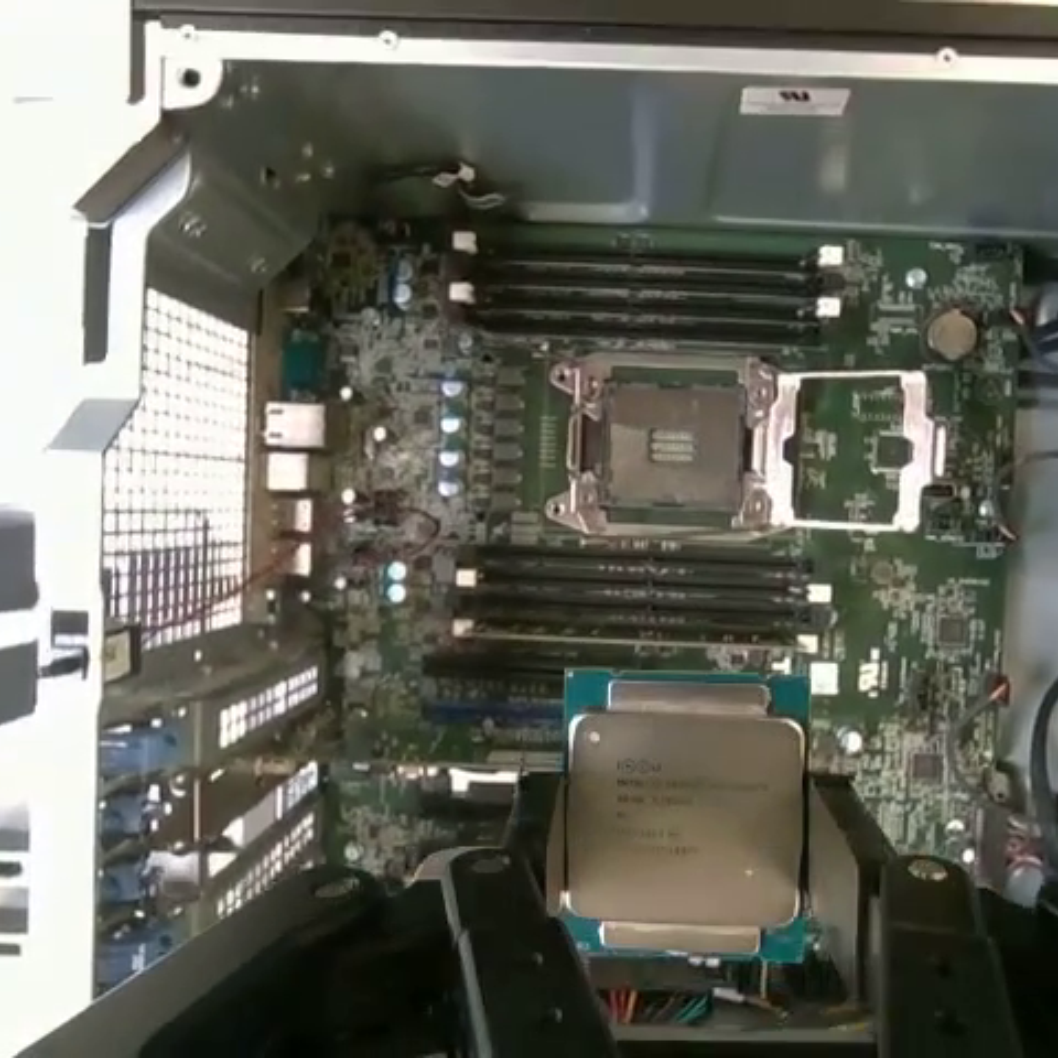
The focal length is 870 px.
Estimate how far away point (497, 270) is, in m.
0.358
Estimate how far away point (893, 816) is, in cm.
37.2
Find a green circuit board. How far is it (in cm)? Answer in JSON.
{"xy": [452, 351], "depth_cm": 36.7}
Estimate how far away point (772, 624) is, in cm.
36.6
